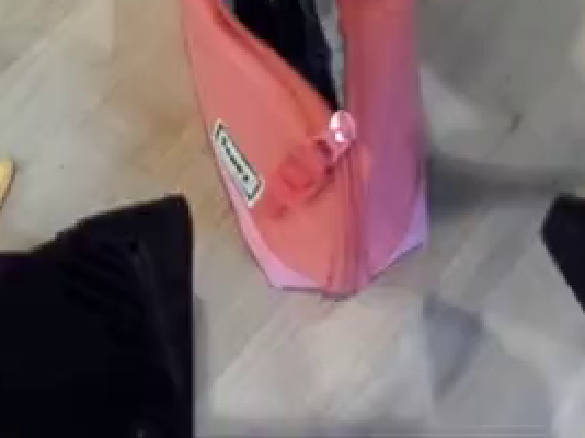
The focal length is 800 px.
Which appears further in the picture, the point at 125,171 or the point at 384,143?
the point at 125,171

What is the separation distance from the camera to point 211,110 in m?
0.34

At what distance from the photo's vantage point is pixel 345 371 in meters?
0.36

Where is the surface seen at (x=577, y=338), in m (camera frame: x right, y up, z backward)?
(0.123, -0.051, -0.374)

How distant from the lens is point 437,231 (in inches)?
15.11

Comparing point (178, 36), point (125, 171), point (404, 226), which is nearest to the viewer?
point (404, 226)

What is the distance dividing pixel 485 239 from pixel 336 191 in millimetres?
113

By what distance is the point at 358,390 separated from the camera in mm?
358

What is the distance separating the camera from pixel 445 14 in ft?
1.38

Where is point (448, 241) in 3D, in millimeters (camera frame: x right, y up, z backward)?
(71, -10, -383)

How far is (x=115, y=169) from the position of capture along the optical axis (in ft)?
1.24

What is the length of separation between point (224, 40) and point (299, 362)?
0.14m

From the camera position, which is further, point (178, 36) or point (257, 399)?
point (178, 36)

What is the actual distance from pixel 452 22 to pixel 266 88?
0.16 m

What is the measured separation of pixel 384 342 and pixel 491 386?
0.05 metres

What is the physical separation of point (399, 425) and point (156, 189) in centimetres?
15.1

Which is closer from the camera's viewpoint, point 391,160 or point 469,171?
point 391,160

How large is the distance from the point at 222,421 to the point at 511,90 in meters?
0.21

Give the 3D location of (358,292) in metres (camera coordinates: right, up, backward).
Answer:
(0.029, -0.033, -0.371)

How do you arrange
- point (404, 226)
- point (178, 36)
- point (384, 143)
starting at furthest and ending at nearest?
1. point (178, 36)
2. point (404, 226)
3. point (384, 143)

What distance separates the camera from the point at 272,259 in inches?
13.84

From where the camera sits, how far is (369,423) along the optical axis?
35.4cm

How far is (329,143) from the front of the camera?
29.0 centimetres
